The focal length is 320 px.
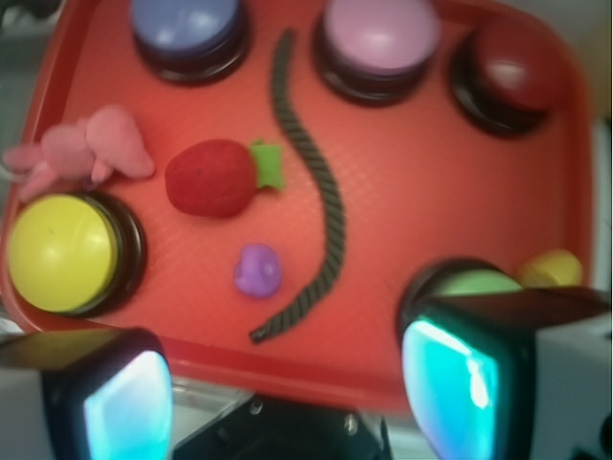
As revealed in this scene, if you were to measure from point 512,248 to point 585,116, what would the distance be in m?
0.119

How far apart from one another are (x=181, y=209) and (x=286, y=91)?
10.7 cm

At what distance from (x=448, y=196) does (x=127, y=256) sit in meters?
0.216

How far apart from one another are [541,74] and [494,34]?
4.1cm

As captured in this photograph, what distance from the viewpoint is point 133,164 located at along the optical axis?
0.197 m

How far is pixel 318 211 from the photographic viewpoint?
0.214 m

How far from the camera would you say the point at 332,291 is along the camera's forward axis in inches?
8.24

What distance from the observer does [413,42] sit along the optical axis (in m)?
0.191

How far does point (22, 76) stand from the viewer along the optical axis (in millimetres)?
226

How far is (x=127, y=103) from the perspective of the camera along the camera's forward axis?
0.219 metres

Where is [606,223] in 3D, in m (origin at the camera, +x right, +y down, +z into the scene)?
(0.245, -0.008, 0.220)

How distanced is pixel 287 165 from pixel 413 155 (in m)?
0.088

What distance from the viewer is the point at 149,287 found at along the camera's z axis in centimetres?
20.9

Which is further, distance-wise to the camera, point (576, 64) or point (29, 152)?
point (576, 64)

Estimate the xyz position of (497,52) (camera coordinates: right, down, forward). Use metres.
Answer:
(0.136, -0.120, 0.194)

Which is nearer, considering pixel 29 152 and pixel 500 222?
pixel 29 152

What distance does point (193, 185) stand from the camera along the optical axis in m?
0.176

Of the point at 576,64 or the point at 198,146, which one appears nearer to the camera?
the point at 198,146

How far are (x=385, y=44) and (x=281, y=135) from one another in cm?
8.7

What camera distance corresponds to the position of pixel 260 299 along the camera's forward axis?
8.23 inches

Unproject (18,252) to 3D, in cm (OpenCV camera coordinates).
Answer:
(-16.1, 1.1, 17.4)
